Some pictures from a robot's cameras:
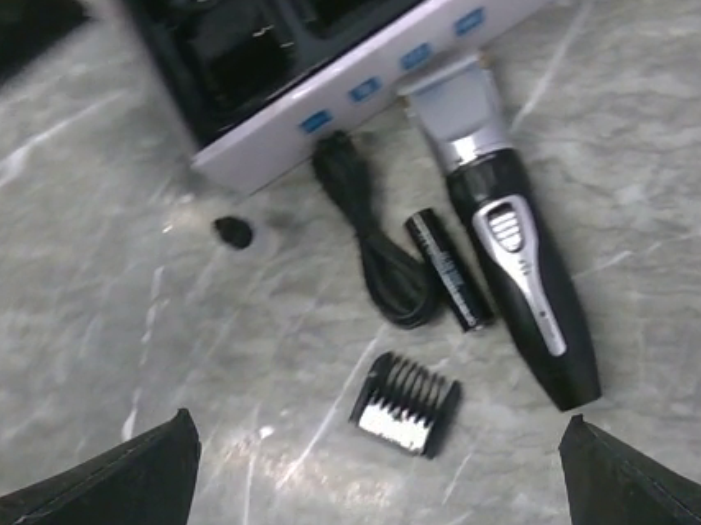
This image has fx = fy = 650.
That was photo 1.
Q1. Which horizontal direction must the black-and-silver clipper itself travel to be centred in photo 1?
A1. Left.

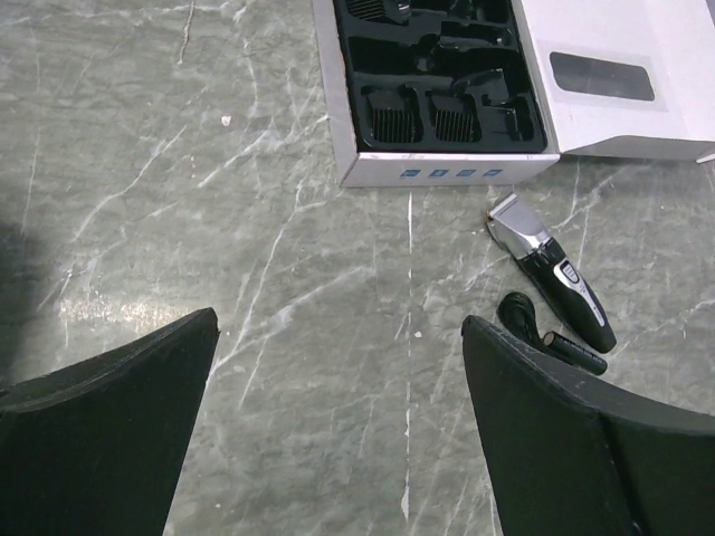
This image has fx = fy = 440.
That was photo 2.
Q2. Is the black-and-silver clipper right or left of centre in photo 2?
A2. Right.

